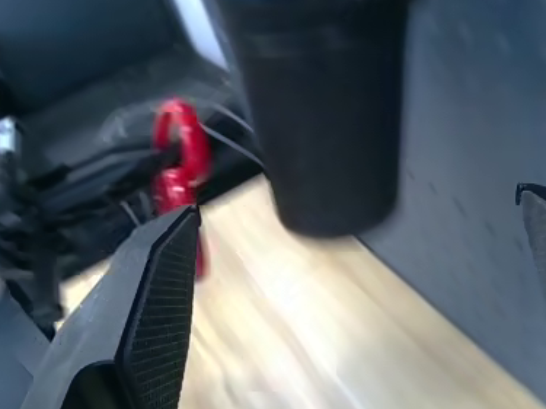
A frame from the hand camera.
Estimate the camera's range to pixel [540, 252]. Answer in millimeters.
116 millimeters.
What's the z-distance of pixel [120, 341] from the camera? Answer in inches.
3.4 inches.
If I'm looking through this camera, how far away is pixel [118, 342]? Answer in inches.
3.4 inches.
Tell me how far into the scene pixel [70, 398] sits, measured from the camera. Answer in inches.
3.2 inches.
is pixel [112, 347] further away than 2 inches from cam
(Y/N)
Y.
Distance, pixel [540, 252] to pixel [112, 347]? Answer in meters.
0.086 meters.
